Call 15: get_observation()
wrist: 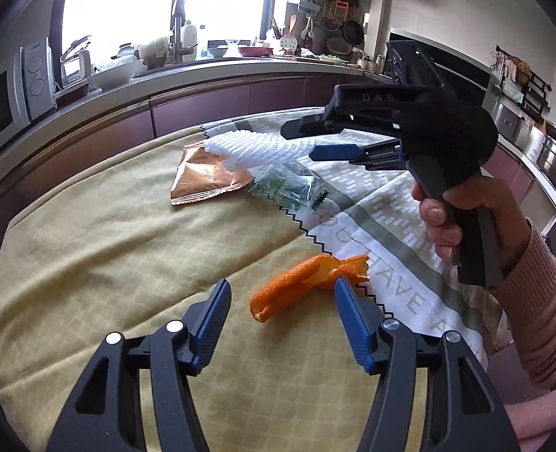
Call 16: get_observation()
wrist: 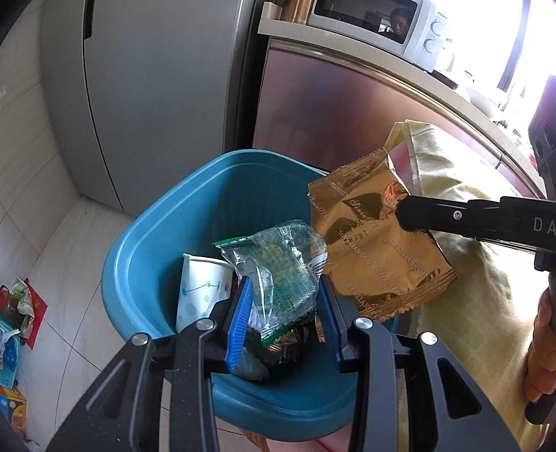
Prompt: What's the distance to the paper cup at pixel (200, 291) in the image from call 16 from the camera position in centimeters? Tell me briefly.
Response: Somewhere near 18 centimetres.

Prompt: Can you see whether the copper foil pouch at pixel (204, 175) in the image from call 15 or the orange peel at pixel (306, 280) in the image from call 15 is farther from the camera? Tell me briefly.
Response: The copper foil pouch.

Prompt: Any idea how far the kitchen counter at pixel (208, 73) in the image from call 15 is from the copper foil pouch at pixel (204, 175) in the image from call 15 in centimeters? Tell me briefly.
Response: Around 46 centimetres.

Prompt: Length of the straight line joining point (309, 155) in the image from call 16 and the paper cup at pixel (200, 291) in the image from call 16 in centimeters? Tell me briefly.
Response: Around 50 centimetres.

